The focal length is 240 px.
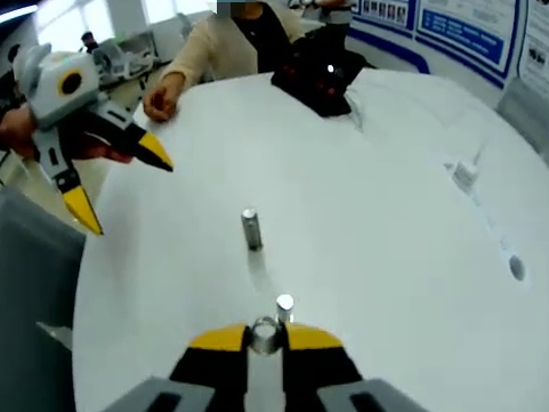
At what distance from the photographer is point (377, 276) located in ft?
0.74

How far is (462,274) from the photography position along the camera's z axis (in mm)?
214

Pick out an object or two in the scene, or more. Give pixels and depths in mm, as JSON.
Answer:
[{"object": "person", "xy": [241, 32], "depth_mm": 588}]

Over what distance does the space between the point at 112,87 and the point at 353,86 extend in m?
4.31

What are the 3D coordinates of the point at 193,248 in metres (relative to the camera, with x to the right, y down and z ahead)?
(-0.091, 0.047, 0.256)

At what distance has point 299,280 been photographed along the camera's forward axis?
0.23 meters

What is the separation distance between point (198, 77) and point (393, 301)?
0.72 metres

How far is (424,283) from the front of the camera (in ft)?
0.70

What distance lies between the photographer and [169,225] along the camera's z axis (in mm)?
278

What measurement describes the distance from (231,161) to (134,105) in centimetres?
288.9

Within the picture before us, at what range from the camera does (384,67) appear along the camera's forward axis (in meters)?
2.55

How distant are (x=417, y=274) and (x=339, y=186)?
0.493ft

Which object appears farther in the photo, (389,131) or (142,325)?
(389,131)

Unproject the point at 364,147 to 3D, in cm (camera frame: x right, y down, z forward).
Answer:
(14.8, -9.6, 36.5)

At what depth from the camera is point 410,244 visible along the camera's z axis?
247 millimetres

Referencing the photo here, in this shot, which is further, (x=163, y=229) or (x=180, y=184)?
(x=180, y=184)

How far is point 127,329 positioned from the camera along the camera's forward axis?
0.19 meters

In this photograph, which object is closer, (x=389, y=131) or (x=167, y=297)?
(x=167, y=297)
